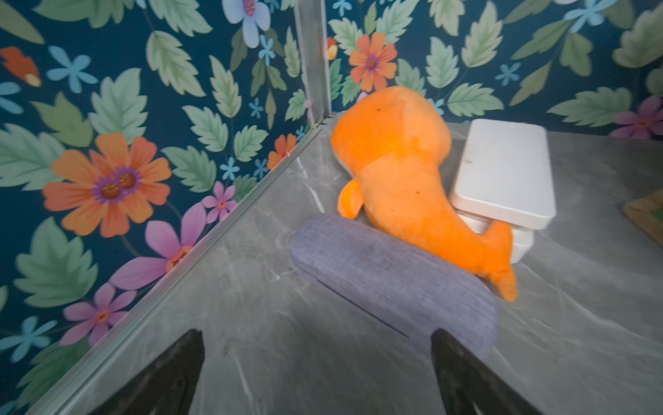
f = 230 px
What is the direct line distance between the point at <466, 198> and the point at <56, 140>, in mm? Just about 335 mm.
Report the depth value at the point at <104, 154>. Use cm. I'd estimate 21.4 cm.
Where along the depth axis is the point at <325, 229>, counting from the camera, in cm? It's 20.5 cm away.
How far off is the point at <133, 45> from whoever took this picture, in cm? Its depth is about 21.3 cm.
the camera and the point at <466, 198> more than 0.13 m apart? yep
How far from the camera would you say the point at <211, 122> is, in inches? It's roughly 11.8 in from the lens.
